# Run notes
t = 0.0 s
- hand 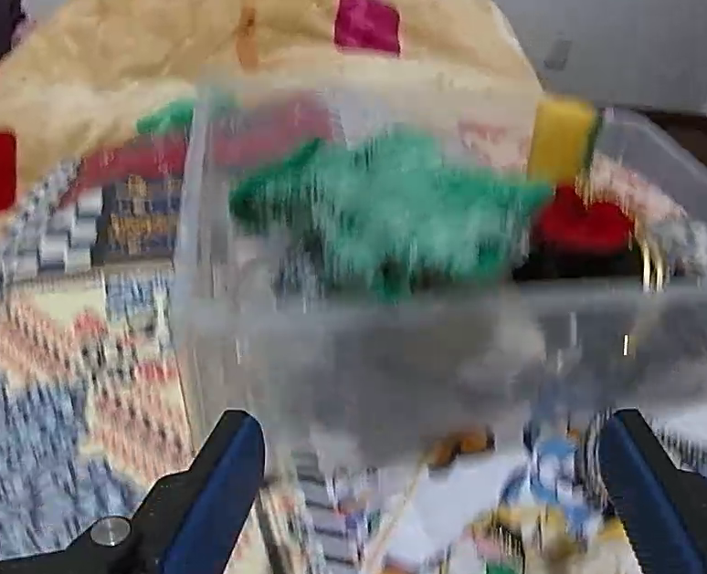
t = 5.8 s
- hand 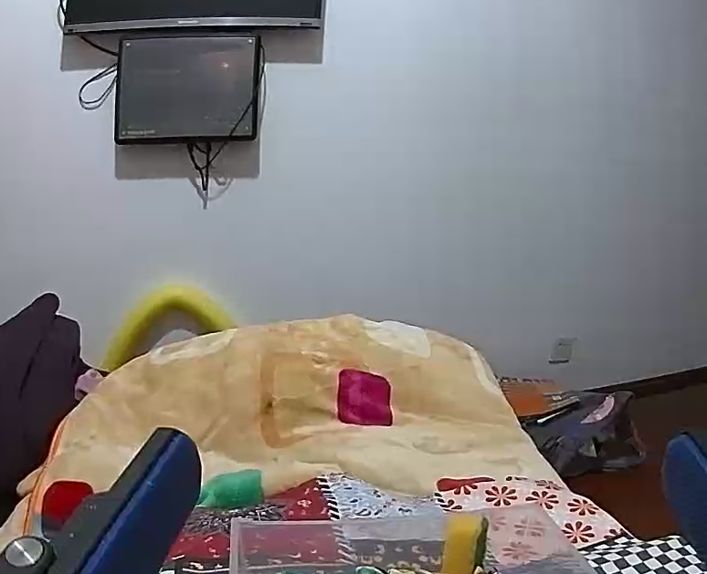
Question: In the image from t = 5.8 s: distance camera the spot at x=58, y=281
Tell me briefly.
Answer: Somewhere near 1495 millimeters.

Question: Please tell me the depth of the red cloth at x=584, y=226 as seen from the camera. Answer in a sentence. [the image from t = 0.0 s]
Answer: The camera is 200 millimeters from the red cloth at x=584, y=226.

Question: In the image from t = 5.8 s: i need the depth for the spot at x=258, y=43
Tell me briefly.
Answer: 1394 millimeters or so.

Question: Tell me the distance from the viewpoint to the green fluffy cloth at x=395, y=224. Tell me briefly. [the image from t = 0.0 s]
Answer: 146 millimeters.

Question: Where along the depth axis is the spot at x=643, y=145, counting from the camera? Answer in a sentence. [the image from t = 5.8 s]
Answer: It's roughly 1785 millimeters from the lens.

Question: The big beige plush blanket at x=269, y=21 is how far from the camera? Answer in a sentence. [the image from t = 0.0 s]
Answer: It's 586 millimeters away.

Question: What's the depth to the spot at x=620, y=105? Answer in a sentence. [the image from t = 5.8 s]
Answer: It's roughly 1730 millimeters from the lens.

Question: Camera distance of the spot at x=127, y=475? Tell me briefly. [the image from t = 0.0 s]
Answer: Roughly 174 millimeters from the viewpoint.

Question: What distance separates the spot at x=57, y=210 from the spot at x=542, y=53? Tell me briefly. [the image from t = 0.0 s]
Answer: About 1714 millimeters.

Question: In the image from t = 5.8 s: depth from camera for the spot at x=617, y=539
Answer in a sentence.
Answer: That's 543 millimeters.

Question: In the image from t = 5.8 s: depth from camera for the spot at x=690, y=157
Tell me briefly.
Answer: About 1840 millimeters from the camera.

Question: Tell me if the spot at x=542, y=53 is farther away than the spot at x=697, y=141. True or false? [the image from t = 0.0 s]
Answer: false

